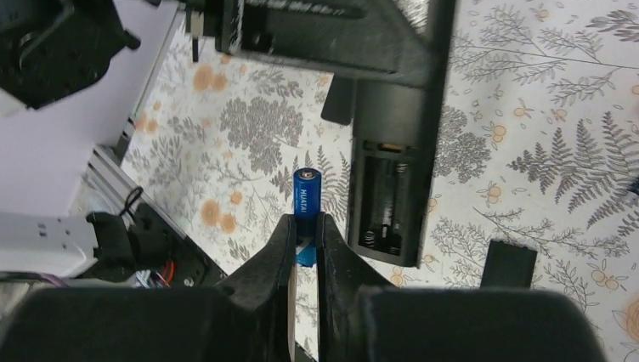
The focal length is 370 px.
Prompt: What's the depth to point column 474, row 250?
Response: 36.4 centimetres

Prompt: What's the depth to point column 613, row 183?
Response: 31.5 centimetres

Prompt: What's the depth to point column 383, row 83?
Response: 15.6 centimetres

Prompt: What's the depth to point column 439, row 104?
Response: 15.3 centimetres

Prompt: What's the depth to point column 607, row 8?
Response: 32.9 centimetres

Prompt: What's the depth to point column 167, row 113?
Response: 62.8 centimetres

